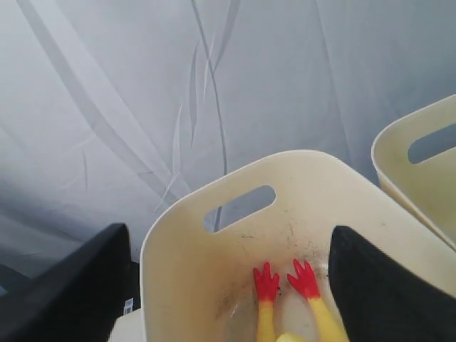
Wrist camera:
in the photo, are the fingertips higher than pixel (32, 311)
Yes.
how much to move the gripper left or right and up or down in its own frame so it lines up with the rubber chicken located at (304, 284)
7.6 cm to the right and 17.4 cm down.
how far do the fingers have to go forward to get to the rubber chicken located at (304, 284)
18.5 cm.
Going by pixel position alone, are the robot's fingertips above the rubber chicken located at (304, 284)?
Yes.
